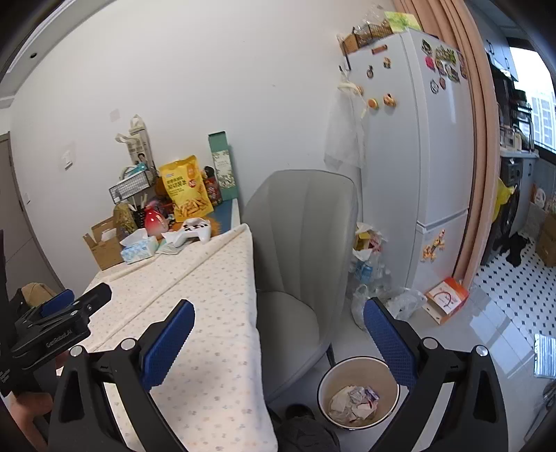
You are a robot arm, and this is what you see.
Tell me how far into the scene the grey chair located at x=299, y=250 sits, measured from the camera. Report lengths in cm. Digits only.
73.0
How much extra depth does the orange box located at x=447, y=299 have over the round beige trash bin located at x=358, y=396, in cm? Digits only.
32.4
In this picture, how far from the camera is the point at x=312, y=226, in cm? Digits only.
65.0
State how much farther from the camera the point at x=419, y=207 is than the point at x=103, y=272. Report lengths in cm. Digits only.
11.2
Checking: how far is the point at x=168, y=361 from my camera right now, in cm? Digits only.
7.6
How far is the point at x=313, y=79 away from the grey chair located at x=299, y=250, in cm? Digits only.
92.9
